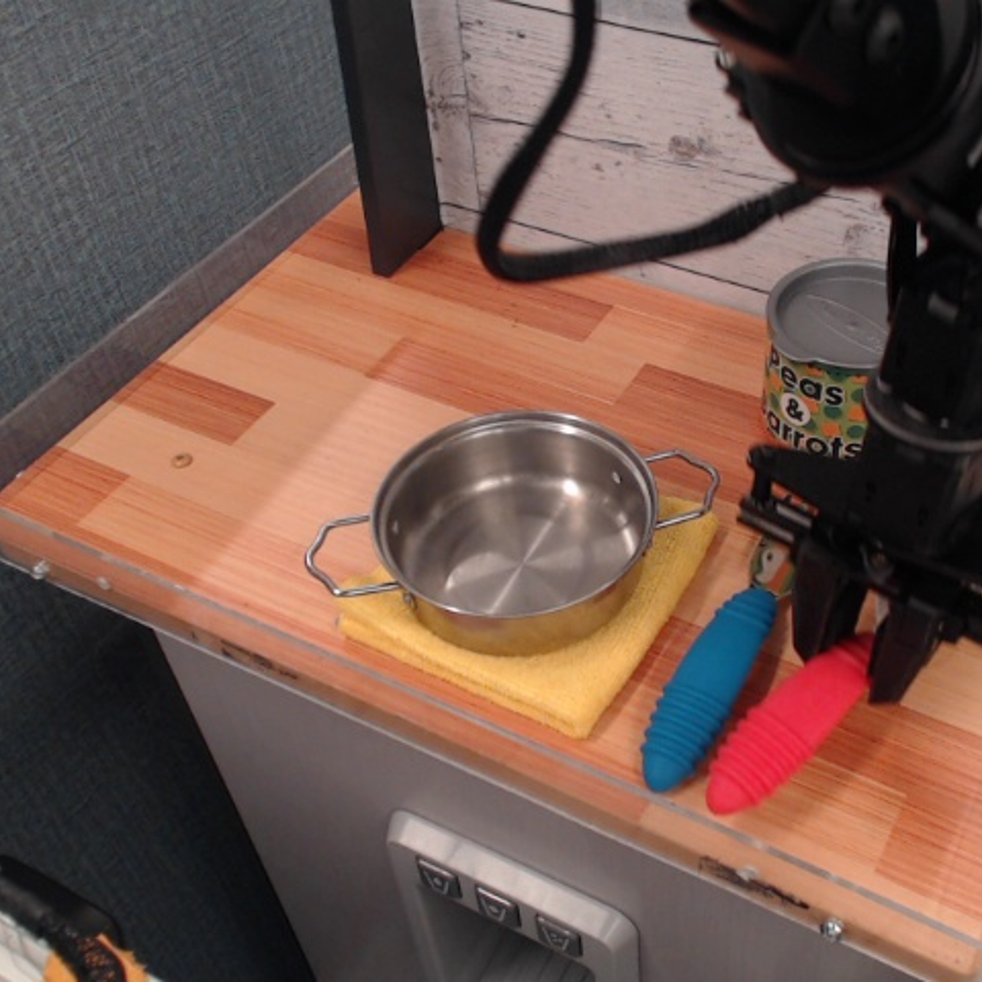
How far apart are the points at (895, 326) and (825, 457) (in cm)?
7.0
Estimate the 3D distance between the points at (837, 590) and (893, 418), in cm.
7.1
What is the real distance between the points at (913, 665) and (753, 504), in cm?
6.9
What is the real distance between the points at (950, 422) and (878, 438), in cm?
2.4
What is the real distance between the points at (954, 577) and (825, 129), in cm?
16.5
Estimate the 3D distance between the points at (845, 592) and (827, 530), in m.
0.023
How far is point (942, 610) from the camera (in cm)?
35.7
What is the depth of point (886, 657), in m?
0.377
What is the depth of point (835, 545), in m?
0.374
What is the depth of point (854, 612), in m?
0.409
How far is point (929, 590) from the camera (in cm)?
36.2
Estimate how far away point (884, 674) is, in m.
0.382
